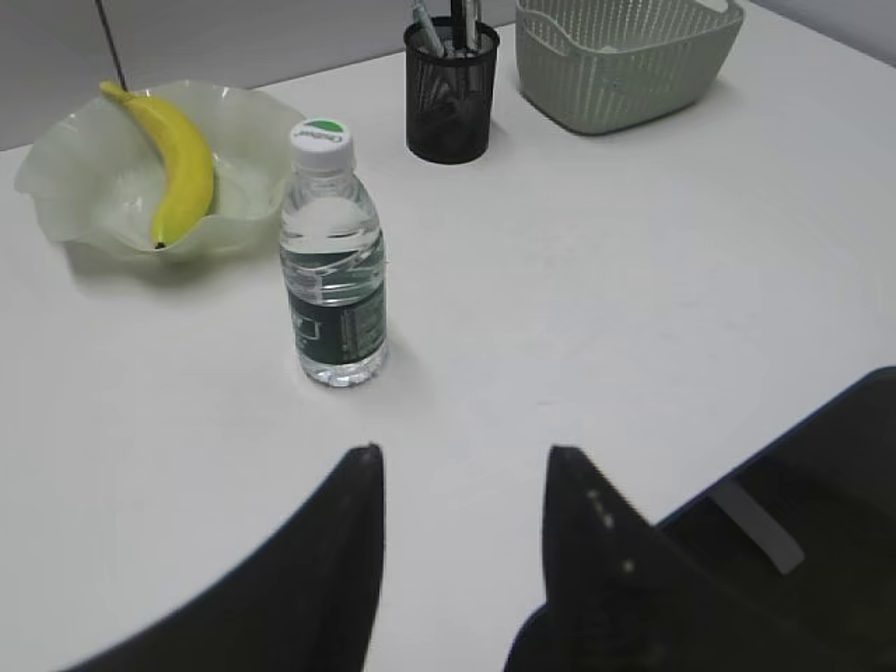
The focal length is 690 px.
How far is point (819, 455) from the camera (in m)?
1.19
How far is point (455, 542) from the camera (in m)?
0.38
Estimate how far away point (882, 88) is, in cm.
78.0
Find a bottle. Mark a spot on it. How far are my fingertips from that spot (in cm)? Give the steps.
Where the fingertips would meet: pixel (461, 490), depth: about 12.0 cm
Bottle: pixel (333, 273), depth: about 37.4 cm
Forward = object depth - fingertip depth = 37.4 - 12.0 = 25.4 cm
Right of the fingertips: about -6.4 cm
Down from the fingertips: about -5.1 cm
Distance = sqrt(forward^2 + right^2 + down^2) = sqrt(25.4^2 + (-6.4)^2 + (-5.1)^2) = 26.7 cm
